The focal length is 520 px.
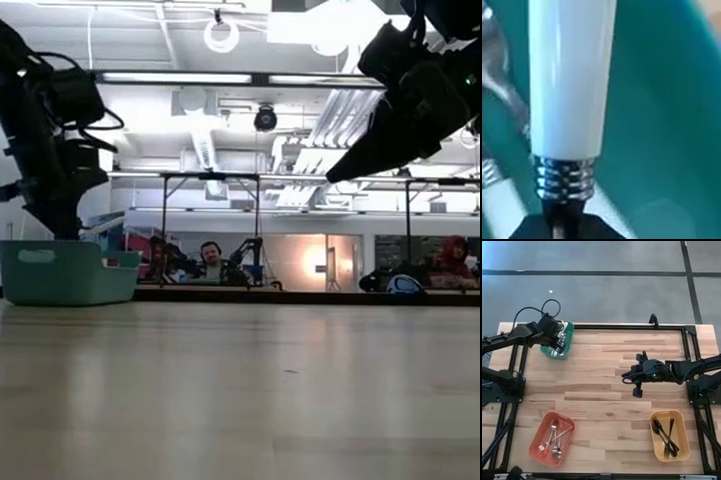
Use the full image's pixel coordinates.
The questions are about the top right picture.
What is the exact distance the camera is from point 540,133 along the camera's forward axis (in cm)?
9.3

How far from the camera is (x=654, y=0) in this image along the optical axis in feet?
0.564

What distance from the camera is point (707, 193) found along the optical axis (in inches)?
7.35

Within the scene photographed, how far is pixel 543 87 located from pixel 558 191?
2.0 cm

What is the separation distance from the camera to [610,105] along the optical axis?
0.196m

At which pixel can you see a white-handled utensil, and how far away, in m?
[574, 18], 0.084 m

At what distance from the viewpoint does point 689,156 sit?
0.189 m

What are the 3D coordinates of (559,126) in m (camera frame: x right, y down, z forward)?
(-0.007, 0.001, 0.091)

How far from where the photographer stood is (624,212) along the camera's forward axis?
0.616 ft

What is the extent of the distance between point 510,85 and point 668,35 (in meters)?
0.057

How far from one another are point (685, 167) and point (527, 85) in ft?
0.208

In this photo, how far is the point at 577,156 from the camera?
93 millimetres

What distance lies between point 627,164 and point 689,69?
43 mm

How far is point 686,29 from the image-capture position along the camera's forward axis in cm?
16.4

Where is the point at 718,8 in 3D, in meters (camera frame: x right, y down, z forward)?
(0.044, -0.042, 0.213)
